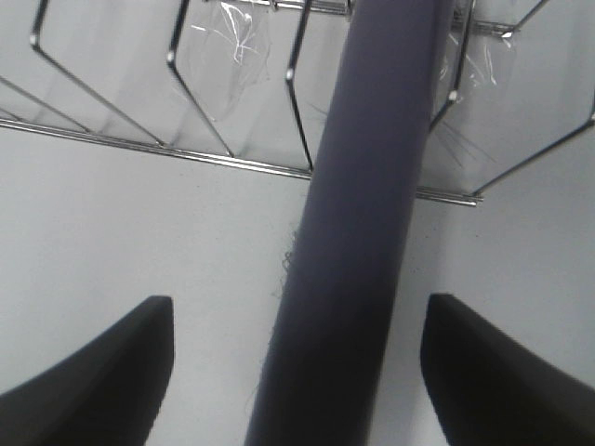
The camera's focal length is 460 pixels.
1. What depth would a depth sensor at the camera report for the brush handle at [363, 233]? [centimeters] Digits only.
12.1
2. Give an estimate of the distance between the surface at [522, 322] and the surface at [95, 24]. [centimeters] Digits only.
25.7
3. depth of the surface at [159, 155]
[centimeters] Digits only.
23.6
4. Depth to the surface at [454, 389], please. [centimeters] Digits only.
10.2
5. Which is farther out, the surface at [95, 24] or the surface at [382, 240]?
surface at [95, 24]
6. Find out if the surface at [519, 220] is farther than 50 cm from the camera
no
